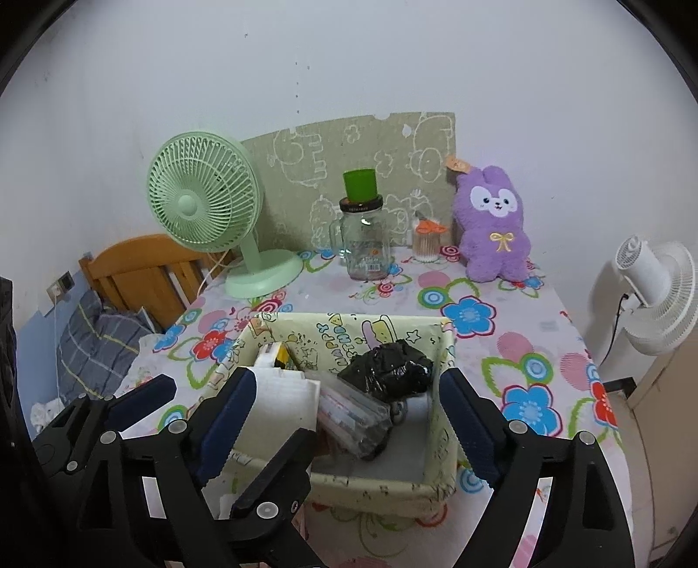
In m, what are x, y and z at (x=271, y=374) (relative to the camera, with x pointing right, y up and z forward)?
(-0.059, -0.059, 0.199)

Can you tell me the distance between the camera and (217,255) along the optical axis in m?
0.63

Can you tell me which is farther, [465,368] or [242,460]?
[465,368]

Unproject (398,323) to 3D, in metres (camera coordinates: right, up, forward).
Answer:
(0.045, -0.021, 0.234)

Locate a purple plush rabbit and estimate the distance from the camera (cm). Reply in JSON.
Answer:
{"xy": [493, 223], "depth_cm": 38.7}

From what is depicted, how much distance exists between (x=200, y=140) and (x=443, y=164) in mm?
431

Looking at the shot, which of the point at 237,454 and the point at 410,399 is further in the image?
the point at 410,399

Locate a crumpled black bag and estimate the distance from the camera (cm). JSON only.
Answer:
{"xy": [386, 373], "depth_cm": 21.9}

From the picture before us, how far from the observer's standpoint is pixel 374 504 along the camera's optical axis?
0.13 m

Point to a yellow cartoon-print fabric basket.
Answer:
(444, 428)

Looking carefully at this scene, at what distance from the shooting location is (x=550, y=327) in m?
0.31

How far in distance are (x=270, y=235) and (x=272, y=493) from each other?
608 mm

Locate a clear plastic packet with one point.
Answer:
(353, 414)

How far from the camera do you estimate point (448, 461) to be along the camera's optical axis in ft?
0.41

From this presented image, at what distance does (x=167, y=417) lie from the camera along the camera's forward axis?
279 mm

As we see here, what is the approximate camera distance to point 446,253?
514 mm

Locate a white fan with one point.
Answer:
(655, 284)

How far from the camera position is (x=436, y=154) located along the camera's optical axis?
1.459ft

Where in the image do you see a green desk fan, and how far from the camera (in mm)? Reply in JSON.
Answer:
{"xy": [204, 205], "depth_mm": 342}

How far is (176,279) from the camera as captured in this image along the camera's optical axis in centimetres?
74.9

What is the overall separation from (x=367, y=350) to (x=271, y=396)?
105 millimetres

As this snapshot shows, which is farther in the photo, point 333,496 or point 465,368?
point 465,368

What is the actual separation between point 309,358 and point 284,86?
0.51 m
